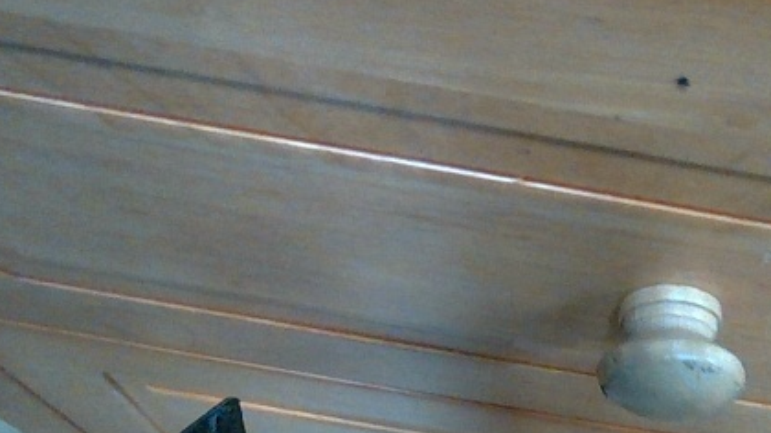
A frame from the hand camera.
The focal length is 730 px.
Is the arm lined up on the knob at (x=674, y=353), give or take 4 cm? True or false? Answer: true
